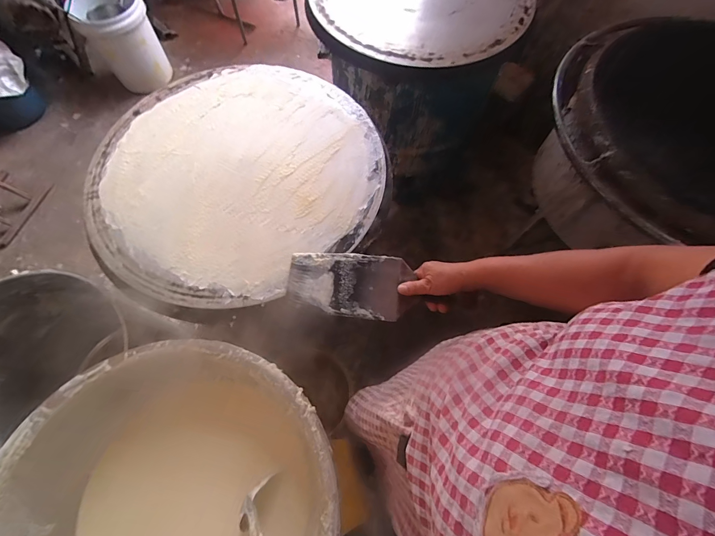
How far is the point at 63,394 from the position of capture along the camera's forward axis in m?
0.559

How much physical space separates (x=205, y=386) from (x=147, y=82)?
1853 mm

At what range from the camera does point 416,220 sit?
5.315 feet

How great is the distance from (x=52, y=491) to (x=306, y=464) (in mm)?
442

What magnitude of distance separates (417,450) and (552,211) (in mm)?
835

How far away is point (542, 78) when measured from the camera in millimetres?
1397

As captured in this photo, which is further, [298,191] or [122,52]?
[122,52]

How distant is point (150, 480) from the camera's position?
0.657 m

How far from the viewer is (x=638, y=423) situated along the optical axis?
17.1 centimetres

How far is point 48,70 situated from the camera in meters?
1.787

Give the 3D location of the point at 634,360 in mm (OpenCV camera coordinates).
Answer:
(166, 55, 197)

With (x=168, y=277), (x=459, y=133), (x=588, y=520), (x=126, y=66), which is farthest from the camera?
(x=126, y=66)

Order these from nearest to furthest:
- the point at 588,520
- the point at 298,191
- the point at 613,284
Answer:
the point at 588,520, the point at 613,284, the point at 298,191

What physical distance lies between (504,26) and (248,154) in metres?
0.761

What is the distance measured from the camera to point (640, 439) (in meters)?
0.166

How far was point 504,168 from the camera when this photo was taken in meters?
1.605

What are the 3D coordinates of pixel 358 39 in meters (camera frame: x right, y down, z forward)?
(0.003, -0.602, 0.866)

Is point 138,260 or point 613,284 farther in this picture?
point 138,260

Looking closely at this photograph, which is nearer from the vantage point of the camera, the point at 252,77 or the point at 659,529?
the point at 659,529

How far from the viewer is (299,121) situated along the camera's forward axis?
2.474 ft

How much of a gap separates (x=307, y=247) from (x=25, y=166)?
5.968 ft

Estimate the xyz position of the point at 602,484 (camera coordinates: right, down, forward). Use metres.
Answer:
(0.127, 0.113, 0.171)

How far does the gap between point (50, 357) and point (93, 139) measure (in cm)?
120.2
